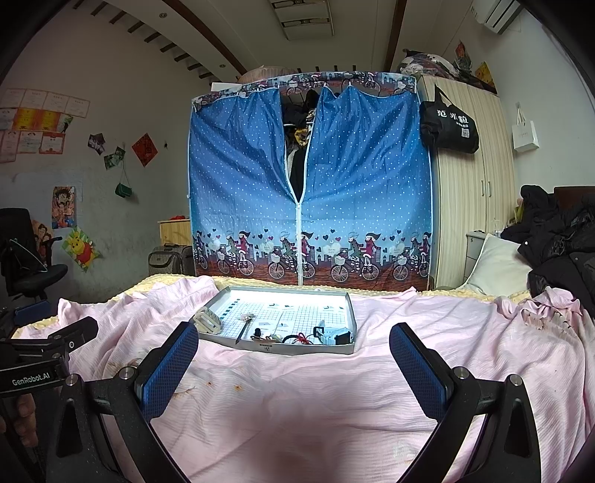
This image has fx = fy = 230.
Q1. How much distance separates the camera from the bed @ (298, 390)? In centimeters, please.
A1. 30.3 cm

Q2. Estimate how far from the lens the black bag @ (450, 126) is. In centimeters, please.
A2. 86.0 cm

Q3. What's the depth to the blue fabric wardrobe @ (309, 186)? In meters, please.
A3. 1.242 m

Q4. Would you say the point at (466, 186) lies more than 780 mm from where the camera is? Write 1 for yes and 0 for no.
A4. 1

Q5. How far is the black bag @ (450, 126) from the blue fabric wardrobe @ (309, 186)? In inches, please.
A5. 35.4 in

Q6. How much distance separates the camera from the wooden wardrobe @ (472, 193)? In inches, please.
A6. 41.0 in

